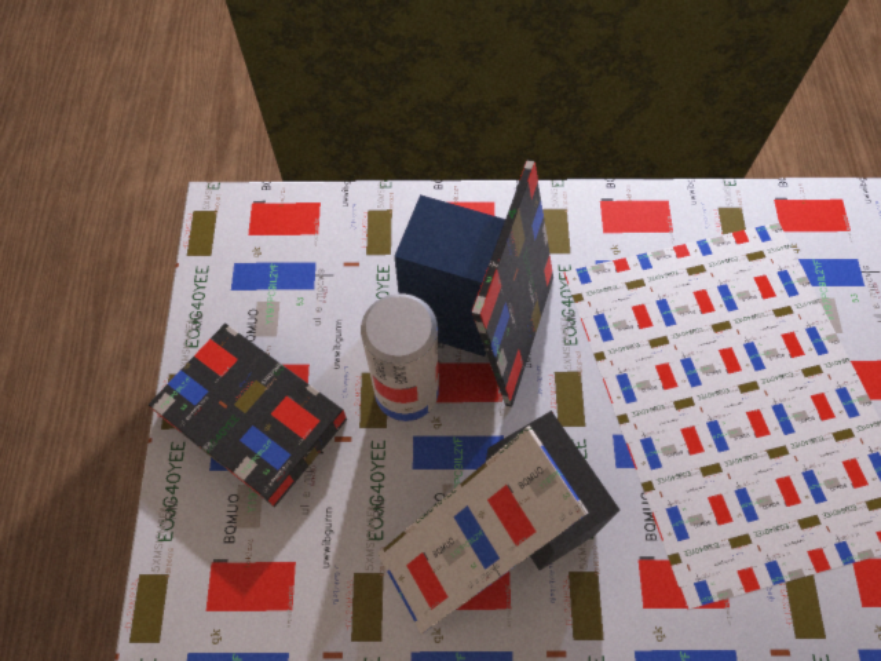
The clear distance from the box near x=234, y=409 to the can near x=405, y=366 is 1.1 inches.
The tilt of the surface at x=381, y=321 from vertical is 90°.
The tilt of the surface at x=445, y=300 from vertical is 0°.
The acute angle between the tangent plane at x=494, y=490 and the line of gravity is 47°.
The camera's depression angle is 65°.
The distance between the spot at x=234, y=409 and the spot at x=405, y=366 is 6.7 inches.
